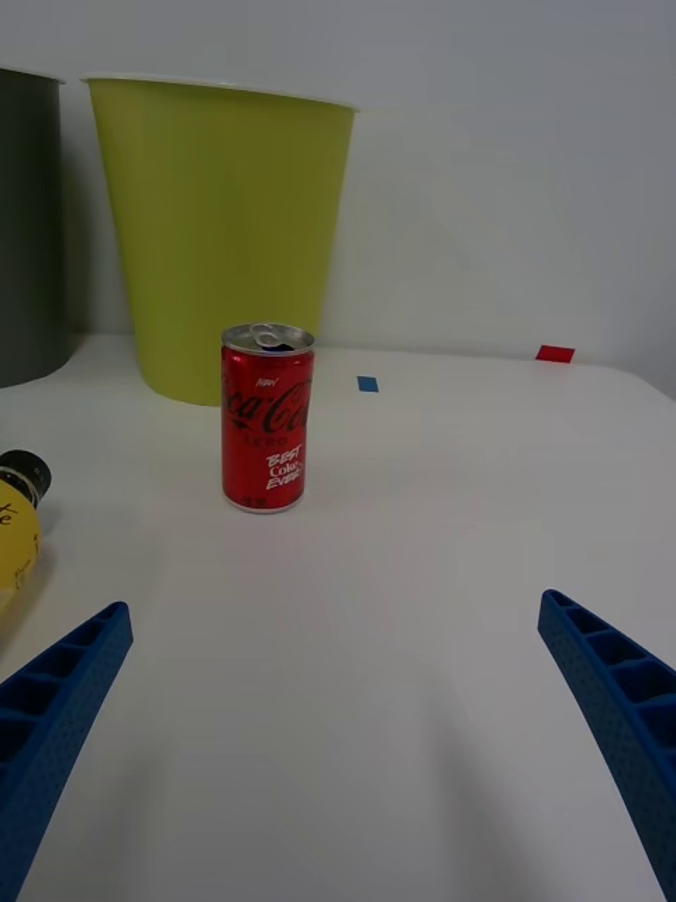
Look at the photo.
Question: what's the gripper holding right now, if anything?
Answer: Nothing, the blue fingers are open and empty.

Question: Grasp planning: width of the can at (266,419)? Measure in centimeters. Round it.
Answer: 5 cm.

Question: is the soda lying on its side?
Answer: No, it's standing upright.

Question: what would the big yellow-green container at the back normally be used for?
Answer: It looks like a bin, normally used for holding trash or other items.

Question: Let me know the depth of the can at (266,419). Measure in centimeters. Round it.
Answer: 30 cm.

